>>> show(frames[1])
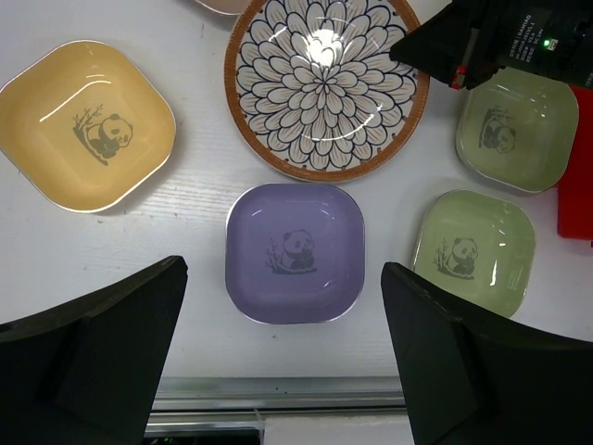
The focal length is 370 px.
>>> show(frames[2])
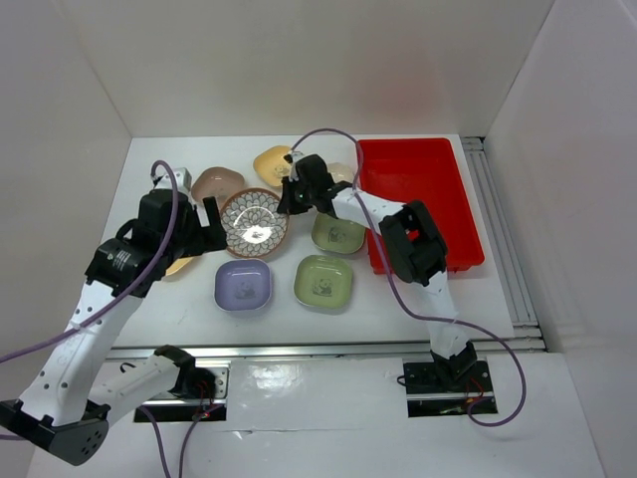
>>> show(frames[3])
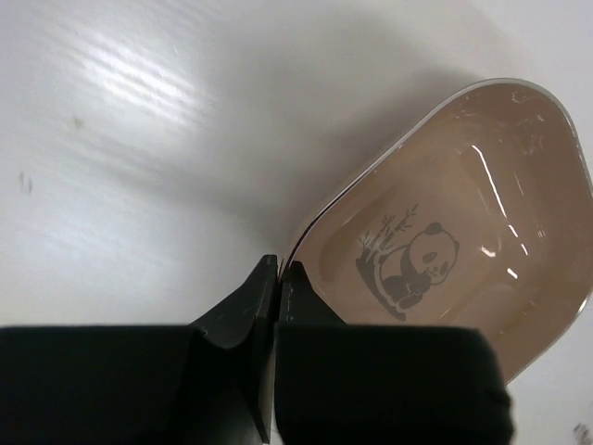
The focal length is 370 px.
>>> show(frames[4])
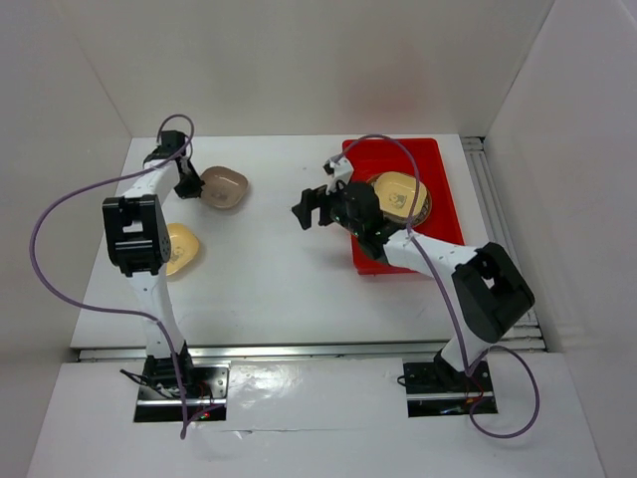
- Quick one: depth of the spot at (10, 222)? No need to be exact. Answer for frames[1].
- 357 mm from the camera.
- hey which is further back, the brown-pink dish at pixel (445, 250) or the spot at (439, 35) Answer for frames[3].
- The farther one is the brown-pink dish at pixel (445, 250).
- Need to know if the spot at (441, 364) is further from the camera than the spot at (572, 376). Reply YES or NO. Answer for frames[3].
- NO
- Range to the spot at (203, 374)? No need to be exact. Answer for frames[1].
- That's 388 mm.
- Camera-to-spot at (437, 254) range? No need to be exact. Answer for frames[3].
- Maybe 186 mm.
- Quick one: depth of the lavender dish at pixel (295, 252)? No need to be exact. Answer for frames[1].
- 400 mm, roughly.
